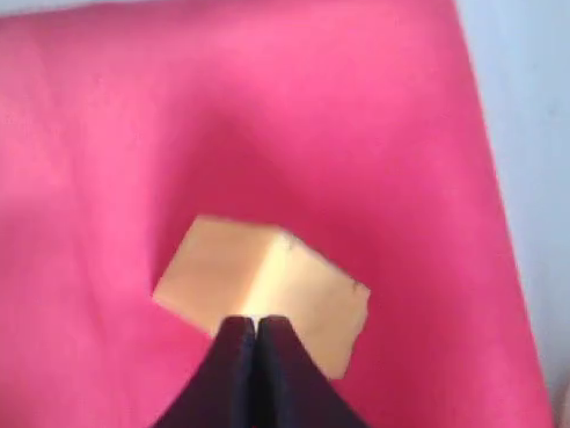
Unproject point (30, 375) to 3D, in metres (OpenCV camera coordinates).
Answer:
(-0.079, 0.050, 0.176)

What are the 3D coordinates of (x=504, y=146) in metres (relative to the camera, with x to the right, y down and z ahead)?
(0.087, -0.027, 0.233)

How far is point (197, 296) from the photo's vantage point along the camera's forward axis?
16.9 cm

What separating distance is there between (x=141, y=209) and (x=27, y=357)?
0.058 meters

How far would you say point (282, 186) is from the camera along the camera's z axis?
0.651 ft

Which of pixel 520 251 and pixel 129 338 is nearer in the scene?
pixel 129 338

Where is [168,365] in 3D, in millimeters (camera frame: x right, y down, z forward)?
(-38, 50, 187)

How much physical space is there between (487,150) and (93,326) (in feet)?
0.494

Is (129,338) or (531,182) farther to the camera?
(531,182)

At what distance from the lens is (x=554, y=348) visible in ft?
0.753

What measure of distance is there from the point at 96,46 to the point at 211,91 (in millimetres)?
40

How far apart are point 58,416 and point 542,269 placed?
0.604 ft

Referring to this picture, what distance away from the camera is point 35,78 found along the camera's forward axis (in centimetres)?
17.9

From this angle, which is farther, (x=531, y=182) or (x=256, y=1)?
(x=531, y=182)

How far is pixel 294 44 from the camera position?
0.199 meters

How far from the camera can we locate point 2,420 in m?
0.172

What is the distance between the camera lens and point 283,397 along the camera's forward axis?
8.5cm

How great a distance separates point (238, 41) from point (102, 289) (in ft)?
0.312

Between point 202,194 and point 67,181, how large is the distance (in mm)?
44

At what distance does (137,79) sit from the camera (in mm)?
187

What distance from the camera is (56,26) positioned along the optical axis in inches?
7.22
